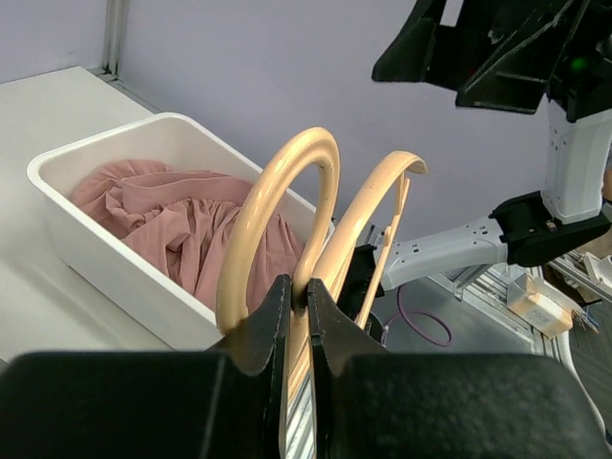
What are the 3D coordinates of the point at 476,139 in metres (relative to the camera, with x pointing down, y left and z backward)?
(-0.177, -0.336, -0.753)

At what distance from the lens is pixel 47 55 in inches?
31.66

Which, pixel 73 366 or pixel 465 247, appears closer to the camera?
pixel 73 366

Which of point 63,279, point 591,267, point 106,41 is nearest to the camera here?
point 63,279

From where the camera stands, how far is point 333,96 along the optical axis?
813mm

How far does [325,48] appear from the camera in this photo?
770 mm

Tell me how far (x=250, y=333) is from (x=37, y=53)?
0.959 meters

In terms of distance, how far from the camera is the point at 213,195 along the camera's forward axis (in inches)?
22.80

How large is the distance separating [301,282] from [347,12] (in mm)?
728

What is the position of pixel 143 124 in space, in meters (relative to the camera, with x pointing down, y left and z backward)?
(-0.162, 0.249, -0.586)

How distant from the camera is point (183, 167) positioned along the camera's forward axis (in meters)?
0.683

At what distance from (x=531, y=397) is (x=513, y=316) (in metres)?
1.057

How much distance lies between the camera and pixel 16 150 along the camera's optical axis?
2.152 feet

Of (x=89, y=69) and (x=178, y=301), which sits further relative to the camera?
(x=89, y=69)

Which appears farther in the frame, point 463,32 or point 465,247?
point 465,247

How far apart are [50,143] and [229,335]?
781 millimetres

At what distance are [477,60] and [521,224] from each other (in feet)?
1.018

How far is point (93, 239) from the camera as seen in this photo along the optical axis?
1.426 feet

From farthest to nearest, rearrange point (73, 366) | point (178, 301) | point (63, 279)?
1. point (63, 279)
2. point (178, 301)
3. point (73, 366)

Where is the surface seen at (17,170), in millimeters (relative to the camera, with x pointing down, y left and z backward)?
(-98, 479, -630)

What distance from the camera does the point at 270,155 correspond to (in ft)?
3.123

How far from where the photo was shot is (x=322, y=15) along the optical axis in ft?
2.422

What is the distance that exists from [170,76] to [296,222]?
0.574m
